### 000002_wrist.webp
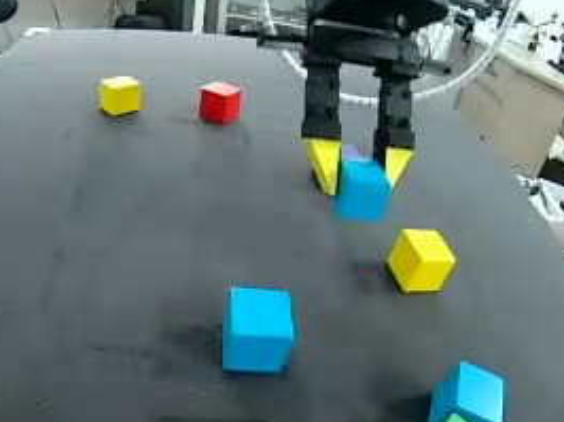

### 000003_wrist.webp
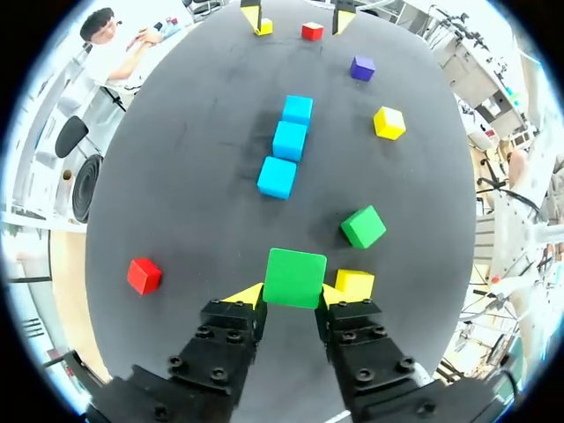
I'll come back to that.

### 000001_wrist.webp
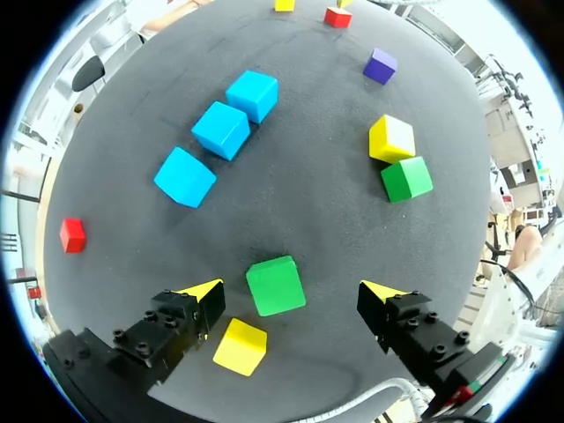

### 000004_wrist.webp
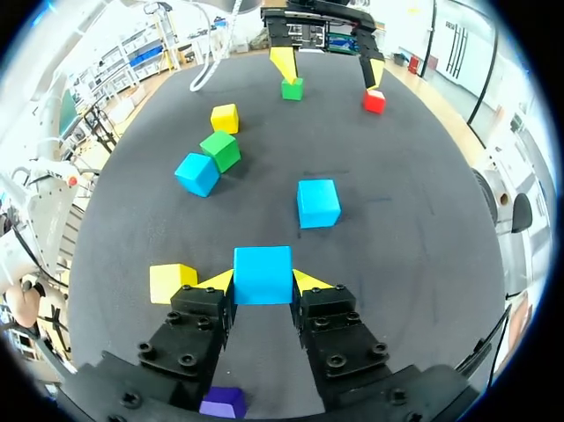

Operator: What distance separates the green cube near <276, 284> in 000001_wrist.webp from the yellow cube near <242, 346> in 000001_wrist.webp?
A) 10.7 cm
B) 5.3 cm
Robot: B)
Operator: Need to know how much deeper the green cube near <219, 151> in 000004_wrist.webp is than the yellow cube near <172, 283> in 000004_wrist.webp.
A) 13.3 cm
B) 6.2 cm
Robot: B)
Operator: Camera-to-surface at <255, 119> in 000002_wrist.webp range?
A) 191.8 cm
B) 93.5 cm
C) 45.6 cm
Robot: C)
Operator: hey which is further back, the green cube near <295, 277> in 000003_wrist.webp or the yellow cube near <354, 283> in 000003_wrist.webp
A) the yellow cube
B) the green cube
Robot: A)
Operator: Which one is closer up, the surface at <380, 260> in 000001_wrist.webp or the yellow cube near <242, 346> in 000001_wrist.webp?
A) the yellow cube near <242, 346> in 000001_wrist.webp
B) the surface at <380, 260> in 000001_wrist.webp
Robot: A)
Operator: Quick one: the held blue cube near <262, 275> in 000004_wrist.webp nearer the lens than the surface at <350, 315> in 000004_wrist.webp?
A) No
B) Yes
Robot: A)
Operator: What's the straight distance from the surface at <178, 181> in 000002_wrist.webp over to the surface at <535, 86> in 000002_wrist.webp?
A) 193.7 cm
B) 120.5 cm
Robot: A)
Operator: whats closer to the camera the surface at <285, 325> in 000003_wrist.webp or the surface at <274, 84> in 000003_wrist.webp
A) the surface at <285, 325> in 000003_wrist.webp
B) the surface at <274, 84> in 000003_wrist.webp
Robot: A)
